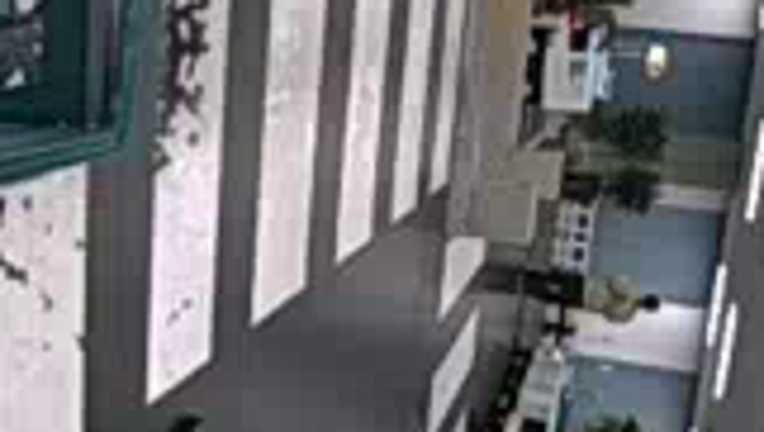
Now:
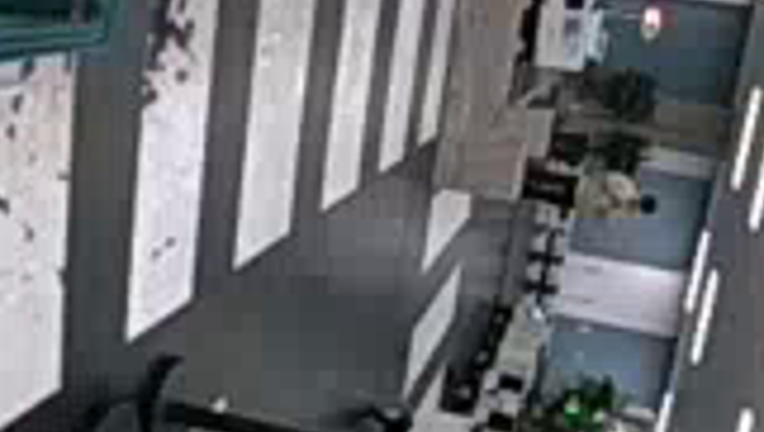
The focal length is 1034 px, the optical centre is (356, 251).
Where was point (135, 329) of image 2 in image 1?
[155, 392]
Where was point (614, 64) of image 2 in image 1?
[622, 102]
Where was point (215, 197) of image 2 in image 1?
[230, 256]
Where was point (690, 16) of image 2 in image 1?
[694, 52]
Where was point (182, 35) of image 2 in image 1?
[192, 99]
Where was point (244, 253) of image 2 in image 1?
[261, 310]
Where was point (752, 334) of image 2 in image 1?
out of view
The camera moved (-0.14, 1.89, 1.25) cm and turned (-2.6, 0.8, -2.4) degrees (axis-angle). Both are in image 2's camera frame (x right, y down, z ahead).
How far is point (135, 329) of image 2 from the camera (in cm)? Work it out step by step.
Same point in image 1: (155, 392)
Lens distortion: small
Corrected for the turn = (155, 392) rotated by (2.6, -0.8, 2.4) degrees = (136, 336)
Parallax in y = 336 − 329 = 7 px, too small to triangulate
Depth by eye ≈ 271.4 cm
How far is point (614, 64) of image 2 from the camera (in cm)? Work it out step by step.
Same point in image 1: (622, 102)
Lens distortion: small
Corrected for the turn = (622, 102) rotated by (2.6, -0.8, 2.4) degrees = (616, 65)
Parallax in x = 616 − 614 = 2 px, too small to triangulate
Depth by eye ≈ 1319.8 cm
